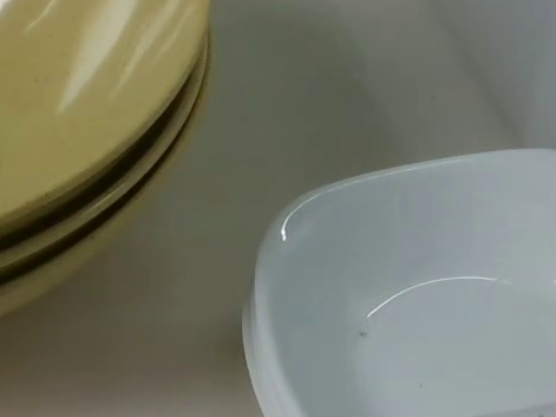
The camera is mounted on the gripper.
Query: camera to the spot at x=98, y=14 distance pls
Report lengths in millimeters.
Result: 381 mm.
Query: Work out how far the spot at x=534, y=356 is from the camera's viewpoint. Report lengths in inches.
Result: 13.5 in.
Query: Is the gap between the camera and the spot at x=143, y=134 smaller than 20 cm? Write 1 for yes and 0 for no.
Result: 0
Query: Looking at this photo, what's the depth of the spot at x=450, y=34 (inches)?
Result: 18.9 in.
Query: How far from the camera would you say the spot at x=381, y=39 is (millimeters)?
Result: 483 mm.
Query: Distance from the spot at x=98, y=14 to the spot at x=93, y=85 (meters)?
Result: 0.027 m.
